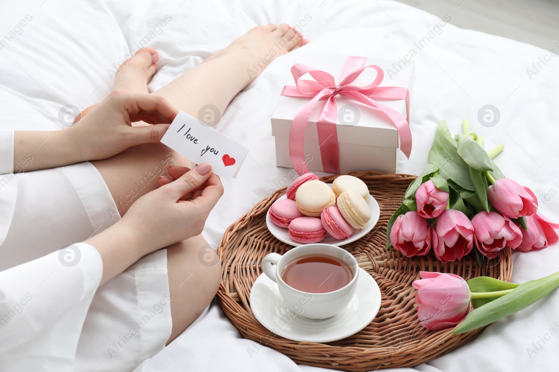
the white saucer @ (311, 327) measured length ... 14.1cm.
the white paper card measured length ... 9.4cm.
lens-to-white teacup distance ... 74.3cm.
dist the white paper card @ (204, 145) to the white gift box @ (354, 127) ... 24.9cm.
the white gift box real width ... 20.3cm.
